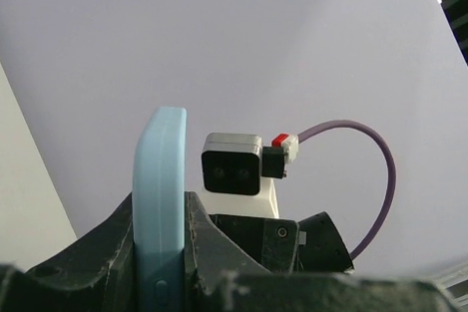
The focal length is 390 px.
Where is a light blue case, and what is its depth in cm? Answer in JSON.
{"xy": [158, 168], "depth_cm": 9.4}
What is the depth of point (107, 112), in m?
0.89
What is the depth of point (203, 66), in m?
0.87
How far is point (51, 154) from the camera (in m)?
0.91
